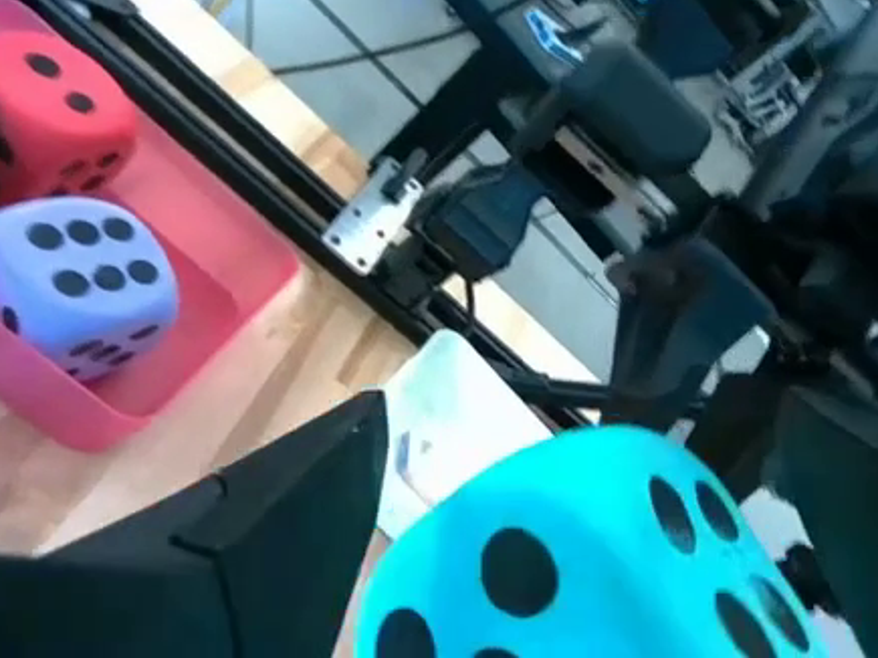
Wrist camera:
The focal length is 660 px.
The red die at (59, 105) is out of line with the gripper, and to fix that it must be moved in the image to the right.
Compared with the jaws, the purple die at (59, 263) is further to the left in the image.
